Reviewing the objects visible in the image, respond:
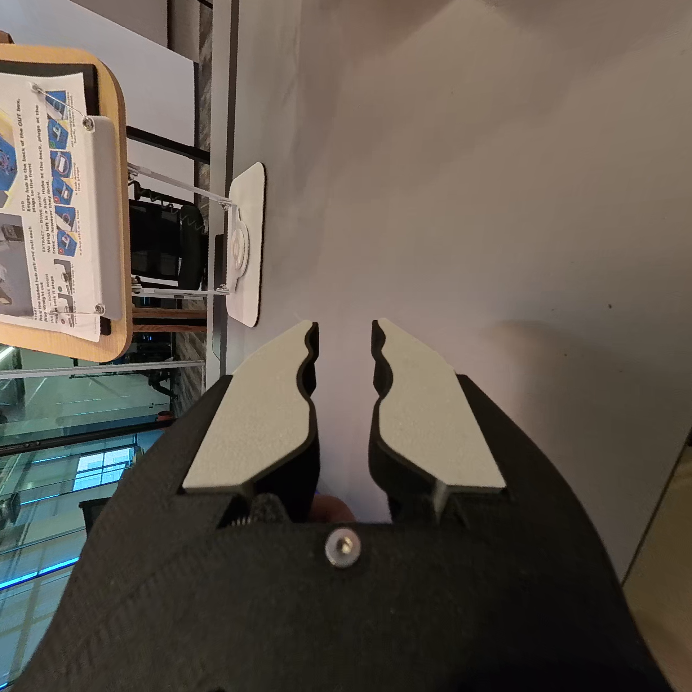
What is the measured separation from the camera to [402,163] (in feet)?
0.64

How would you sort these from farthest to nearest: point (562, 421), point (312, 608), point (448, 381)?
1. point (562, 421)
2. point (448, 381)
3. point (312, 608)

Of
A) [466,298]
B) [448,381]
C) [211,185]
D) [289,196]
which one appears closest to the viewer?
[448,381]

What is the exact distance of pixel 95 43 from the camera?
3.18 m

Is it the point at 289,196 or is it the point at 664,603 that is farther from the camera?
the point at 289,196

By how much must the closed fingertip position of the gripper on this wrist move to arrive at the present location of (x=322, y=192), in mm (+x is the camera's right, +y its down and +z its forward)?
(-23, -135, 133)

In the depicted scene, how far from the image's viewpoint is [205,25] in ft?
11.36

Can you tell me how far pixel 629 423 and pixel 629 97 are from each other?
0.12 metres

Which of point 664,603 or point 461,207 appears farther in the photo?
point 461,207

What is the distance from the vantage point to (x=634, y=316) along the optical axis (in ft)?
0.35

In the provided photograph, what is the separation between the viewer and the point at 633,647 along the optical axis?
42 mm

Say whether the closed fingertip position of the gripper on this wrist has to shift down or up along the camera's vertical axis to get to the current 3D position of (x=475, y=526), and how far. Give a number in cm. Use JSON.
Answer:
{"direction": "down", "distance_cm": 4.5}

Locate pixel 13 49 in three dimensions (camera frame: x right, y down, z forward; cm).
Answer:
(-35.5, -31.6, 31.0)

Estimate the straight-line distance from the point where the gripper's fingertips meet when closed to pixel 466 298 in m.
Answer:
0.07

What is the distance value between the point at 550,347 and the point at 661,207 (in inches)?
2.36

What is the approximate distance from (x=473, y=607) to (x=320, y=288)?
26.3cm

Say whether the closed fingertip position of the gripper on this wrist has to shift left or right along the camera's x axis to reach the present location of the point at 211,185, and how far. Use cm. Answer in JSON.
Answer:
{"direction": "left", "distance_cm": 28.8}

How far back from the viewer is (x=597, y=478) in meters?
0.12

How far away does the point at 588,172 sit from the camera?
11.7 centimetres

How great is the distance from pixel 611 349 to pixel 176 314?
2.88m

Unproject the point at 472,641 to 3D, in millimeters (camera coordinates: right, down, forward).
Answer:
(17, 40, 40)

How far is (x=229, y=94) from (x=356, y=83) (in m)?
0.41

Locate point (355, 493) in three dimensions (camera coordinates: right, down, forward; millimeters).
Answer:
(8, 127, 249)

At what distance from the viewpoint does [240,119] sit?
0.46m

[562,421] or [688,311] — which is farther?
[562,421]

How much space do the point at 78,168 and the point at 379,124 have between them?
13.43 inches

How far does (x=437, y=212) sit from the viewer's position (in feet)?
0.57
